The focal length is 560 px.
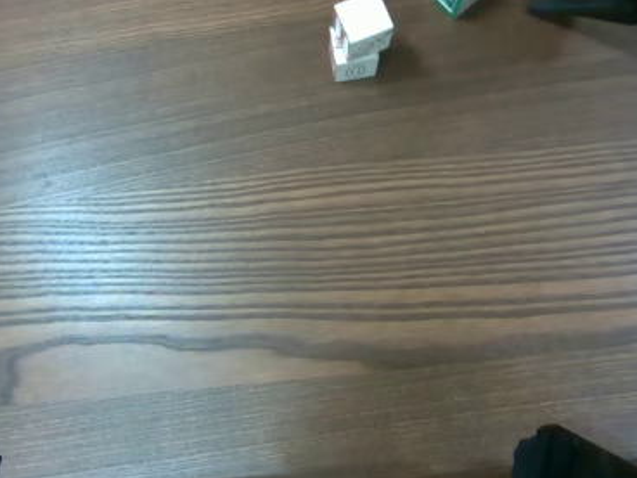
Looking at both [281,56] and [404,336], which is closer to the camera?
[404,336]

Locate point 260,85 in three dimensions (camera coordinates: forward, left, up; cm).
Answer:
(42.9, 4.5, 11.6)

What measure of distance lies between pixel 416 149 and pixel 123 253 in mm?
230

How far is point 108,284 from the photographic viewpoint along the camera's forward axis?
407 mm

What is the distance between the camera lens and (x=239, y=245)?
16.16 inches

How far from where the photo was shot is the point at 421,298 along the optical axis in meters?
0.404

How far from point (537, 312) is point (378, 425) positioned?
135 millimetres

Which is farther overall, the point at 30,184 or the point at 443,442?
the point at 30,184

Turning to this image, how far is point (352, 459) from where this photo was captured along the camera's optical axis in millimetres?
388

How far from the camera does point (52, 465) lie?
38.9cm

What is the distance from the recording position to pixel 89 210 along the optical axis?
41.6cm

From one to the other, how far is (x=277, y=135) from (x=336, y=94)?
0.054 metres

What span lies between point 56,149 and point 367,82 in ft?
0.806

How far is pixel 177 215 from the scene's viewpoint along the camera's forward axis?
415 millimetres

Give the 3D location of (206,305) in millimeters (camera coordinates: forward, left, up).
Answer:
(404, 82, -49)

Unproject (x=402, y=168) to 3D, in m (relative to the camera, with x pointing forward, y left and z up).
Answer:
(0.418, -0.060, 0.051)

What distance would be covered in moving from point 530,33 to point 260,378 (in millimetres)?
320

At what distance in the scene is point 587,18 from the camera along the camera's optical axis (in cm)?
43.4

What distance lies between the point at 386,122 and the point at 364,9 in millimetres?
84

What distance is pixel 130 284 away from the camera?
40.7cm
